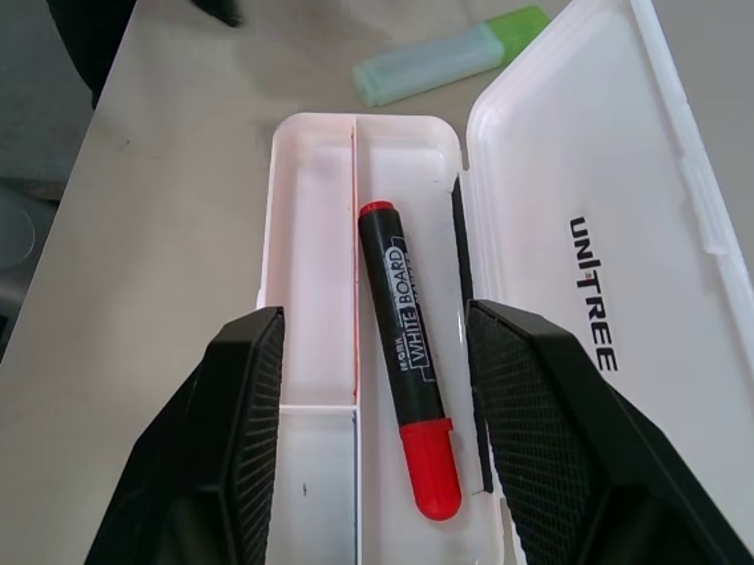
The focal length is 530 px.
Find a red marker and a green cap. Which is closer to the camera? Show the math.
Red marker: at (424, 426), depth ~ 18.9 cm
Green cap: at (516, 28), depth ~ 28.5 cm
Comparison: 18.9 < 28.5
Answer: red marker
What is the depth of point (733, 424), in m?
0.12
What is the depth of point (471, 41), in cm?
28.0
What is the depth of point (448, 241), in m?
0.23
